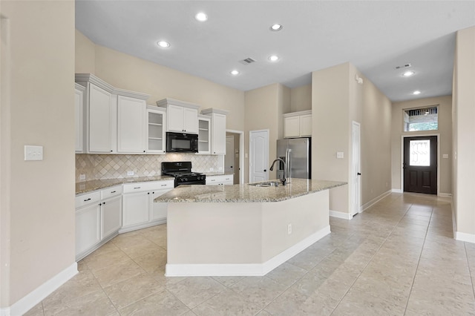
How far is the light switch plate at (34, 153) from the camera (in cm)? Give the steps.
Endpoints: (24, 153), (43, 153)
Real size ≈ 15.9 cm
Size in pixels = 43 - 24 = 19 px
Focal length ≈ 230 px
Distance = focal length * real size / size in pixels = 230 * 15.9 / 19 = 192.5 cm
